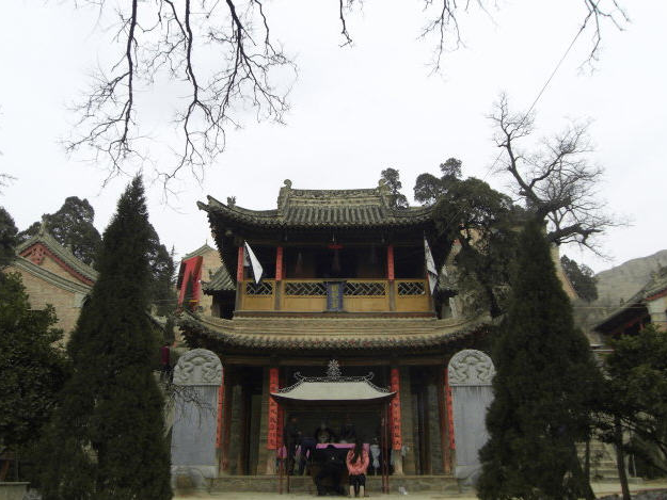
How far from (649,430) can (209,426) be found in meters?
7.38

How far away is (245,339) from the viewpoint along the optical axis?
42.2ft

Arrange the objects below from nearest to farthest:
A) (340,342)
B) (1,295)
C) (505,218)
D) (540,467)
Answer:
1. (540,467)
2. (1,295)
3. (340,342)
4. (505,218)

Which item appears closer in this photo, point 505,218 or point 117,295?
point 117,295

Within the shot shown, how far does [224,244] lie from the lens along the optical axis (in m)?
15.6

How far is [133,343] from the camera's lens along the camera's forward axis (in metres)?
6.47

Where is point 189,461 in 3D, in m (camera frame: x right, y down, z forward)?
(-2.73, 4.00, 10.39)

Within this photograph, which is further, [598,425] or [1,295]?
[1,295]

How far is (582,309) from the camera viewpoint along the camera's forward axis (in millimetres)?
33007

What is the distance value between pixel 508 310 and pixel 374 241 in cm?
798

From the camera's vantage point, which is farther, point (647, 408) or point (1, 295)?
point (1, 295)

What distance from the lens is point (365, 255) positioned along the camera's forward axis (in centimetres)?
1552

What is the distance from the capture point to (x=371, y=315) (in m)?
14.1

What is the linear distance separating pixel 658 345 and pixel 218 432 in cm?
845

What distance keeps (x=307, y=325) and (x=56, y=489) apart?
8444 millimetres

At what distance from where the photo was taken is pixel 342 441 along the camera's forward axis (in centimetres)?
1121

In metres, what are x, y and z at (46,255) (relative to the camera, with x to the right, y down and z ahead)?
(-11.76, 0.22, 22.44)

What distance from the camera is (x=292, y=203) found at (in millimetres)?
17443

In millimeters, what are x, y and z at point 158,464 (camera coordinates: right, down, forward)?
(-1951, 2391, 6120)

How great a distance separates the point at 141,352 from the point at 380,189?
11994 millimetres

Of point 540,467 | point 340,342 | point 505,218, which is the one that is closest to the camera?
point 540,467

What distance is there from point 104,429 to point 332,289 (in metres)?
8.72

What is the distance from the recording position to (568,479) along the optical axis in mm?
6105
